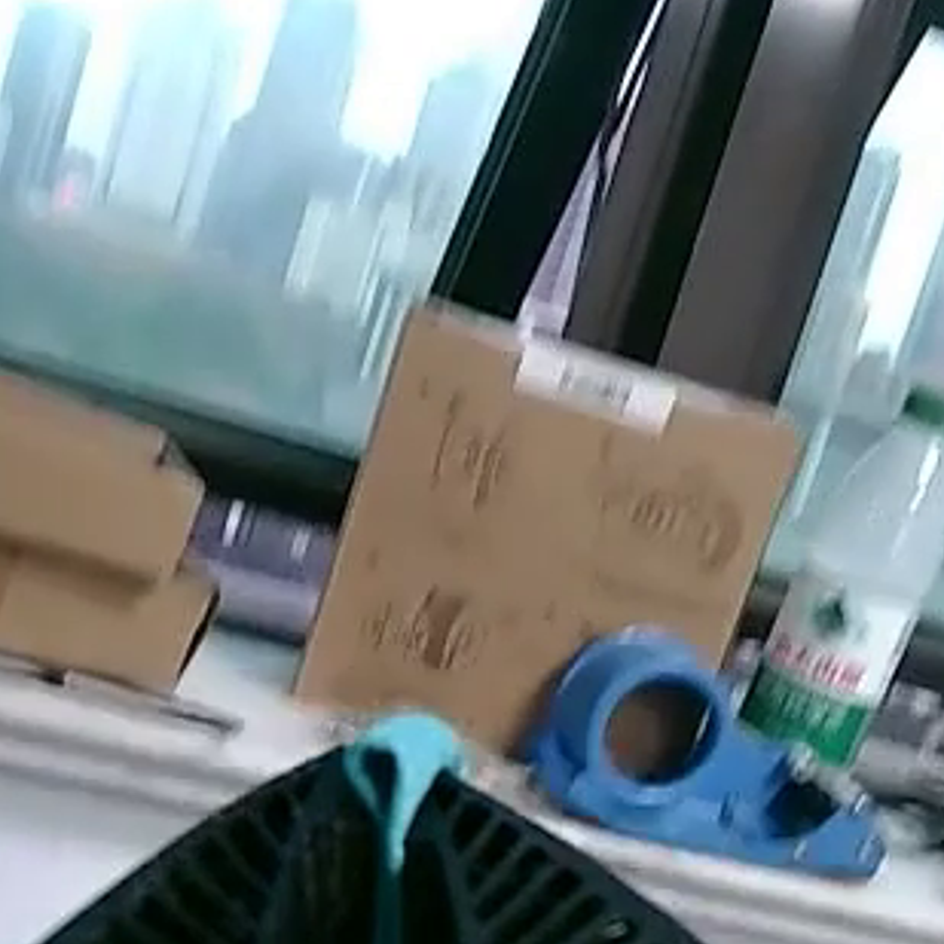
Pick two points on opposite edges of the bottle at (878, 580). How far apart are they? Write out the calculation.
Real size ≈ 5.8 cm
Edge pixels: (811, 552), (924, 600)
Apparent size = sqrt((924 - 811)^2 + (600 - 552)^2) = 123 px
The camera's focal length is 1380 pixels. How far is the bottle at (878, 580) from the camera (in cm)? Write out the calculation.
Distance from the camera = focal length * real size / apparent size = 1380 * 5.8 / 123 = 65.1 cm
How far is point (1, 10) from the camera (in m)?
0.756
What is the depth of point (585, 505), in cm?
62.0
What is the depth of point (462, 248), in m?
0.774
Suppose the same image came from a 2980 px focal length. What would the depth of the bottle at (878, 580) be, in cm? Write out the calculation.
Distance from the camera = focal length * real size / apparent size = 2980 * 5.8 / 123 = 140.5 cm
